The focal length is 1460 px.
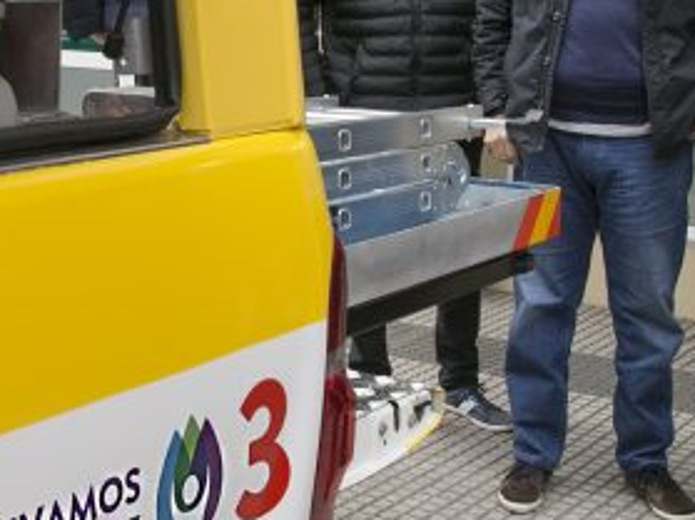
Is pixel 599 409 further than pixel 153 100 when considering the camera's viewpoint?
Yes

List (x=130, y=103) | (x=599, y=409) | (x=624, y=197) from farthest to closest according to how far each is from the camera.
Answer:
(x=599, y=409)
(x=624, y=197)
(x=130, y=103)

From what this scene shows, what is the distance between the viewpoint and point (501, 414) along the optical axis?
4.98 metres

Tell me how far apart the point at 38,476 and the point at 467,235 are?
3.78 ft

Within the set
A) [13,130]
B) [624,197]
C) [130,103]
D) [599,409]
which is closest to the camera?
[13,130]

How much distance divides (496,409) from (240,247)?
131 inches

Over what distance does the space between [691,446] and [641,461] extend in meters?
0.68

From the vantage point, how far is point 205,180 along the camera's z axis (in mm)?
1727

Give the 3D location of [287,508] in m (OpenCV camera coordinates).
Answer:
(-0.08, 0.32, 1.96)

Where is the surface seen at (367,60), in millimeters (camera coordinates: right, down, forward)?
(64, -640, 4672)

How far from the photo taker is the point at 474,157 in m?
5.04

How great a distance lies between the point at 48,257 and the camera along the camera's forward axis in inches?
59.0

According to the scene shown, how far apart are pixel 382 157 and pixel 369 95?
2247mm

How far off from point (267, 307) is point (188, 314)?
6.4 inches

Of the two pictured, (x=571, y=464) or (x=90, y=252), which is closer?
(x=90, y=252)

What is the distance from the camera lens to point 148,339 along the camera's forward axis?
5.36 feet

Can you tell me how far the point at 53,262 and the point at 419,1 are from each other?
127 inches

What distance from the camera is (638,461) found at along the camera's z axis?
430 centimetres

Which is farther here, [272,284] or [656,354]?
[656,354]

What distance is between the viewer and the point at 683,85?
3.96 m

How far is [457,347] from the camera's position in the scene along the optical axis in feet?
16.5

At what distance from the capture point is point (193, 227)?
170 cm

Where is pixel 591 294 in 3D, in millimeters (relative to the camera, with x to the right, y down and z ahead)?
(1076, 146, 6617)
